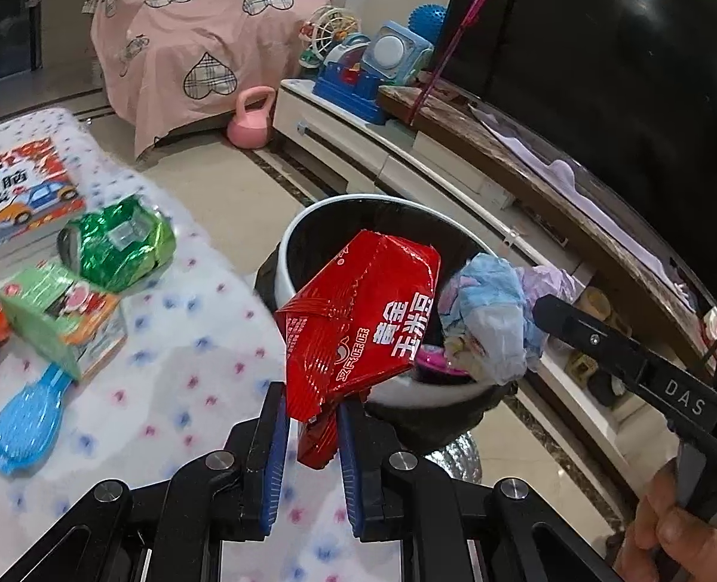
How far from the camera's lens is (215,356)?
8.26 inches

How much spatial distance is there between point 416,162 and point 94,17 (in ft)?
5.673

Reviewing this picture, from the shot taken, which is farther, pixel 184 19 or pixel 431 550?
pixel 184 19

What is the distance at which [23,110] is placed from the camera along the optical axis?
1.305 meters

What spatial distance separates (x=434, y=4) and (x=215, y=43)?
0.783 meters

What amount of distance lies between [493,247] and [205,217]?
2.676 feet

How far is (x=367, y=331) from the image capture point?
0.110 m

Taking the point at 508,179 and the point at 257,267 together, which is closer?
the point at 508,179

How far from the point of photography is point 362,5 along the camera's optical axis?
1.190 meters

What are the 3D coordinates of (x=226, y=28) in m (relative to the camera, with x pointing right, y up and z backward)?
(-0.446, 0.973, -1.039)

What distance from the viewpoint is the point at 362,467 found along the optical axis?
0.250 feet

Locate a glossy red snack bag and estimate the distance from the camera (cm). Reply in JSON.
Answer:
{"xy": [357, 318], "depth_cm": 11.3}

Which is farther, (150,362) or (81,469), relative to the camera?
(150,362)

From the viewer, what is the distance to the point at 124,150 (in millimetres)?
1174

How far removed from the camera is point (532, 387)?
932 mm

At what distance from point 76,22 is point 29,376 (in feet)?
11.205

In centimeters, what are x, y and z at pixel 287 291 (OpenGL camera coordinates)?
(-4.4, 0.0, -22.9)

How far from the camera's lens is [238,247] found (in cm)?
98.2
